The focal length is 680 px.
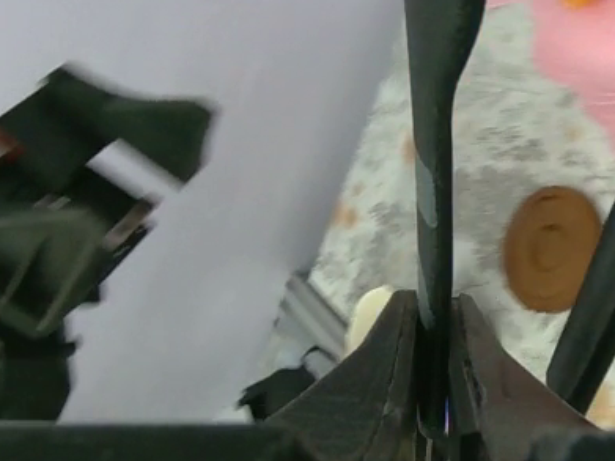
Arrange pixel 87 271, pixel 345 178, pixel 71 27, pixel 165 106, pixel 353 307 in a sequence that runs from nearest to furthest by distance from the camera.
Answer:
pixel 87 271 → pixel 165 106 → pixel 71 27 → pixel 353 307 → pixel 345 178

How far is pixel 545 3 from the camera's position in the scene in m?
0.468

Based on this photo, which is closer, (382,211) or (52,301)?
(52,301)

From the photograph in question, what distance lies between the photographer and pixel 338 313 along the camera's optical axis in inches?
33.49

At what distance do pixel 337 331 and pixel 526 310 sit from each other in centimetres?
30.7

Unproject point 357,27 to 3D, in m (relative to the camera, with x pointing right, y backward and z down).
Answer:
(0.066, -0.868, -0.260)

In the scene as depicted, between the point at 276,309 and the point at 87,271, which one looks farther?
the point at 276,309

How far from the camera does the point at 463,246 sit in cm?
66.7

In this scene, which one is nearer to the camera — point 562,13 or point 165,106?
point 165,106

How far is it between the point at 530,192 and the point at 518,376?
0.541 m

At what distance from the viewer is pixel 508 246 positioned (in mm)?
596

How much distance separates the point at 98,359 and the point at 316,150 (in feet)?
1.245

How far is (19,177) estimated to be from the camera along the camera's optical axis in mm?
410

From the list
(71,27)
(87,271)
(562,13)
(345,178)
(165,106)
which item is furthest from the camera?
(345,178)

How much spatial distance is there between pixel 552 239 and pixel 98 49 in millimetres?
522

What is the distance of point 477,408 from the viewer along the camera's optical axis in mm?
78

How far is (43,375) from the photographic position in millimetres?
484

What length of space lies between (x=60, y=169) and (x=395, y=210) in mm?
437

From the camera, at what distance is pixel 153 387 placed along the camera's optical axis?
0.963 m

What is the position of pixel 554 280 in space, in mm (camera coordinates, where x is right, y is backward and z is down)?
(205, -542, 42)

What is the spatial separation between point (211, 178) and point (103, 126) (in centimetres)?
46.0

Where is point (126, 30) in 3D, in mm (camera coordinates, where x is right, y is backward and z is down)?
(-190, -778, -217)

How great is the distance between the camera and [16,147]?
41.3cm
